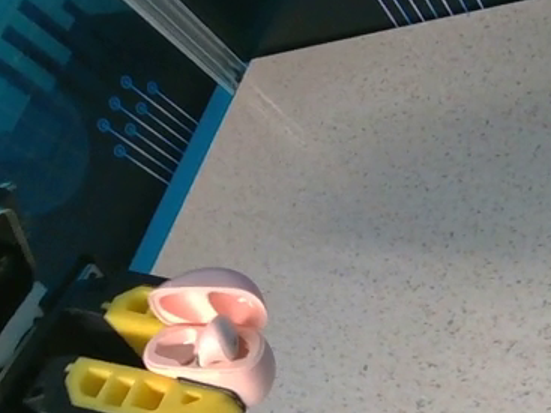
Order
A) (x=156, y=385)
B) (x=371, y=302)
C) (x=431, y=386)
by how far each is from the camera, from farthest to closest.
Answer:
(x=371, y=302) → (x=431, y=386) → (x=156, y=385)

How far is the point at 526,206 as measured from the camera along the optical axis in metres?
0.498

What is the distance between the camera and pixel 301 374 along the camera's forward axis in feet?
1.826

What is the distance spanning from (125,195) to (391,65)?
0.424m

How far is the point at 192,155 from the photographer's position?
915 mm

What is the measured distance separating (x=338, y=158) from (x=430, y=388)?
11.73 inches

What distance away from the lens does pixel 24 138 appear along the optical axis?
0.772 m

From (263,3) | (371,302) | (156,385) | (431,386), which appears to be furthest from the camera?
(263,3)

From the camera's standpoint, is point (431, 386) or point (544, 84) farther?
point (544, 84)

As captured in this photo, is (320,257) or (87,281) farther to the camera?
(320,257)

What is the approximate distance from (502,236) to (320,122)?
0.993 ft

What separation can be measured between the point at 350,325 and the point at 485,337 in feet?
0.429

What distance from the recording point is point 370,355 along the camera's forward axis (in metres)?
0.520

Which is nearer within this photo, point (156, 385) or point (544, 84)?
point (156, 385)

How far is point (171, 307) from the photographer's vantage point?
21.8 centimetres

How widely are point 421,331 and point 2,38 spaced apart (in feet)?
2.041

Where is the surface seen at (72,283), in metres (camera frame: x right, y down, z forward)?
(-0.090, 0.034, 0.255)

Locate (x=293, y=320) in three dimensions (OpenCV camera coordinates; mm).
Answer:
(18, 118, 600)

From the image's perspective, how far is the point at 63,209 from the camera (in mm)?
810

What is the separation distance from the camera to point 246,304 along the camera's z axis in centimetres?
20.4

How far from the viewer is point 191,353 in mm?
208

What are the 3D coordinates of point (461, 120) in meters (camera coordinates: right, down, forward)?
(0.183, -0.083, 0.592)

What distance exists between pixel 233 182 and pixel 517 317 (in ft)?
1.424
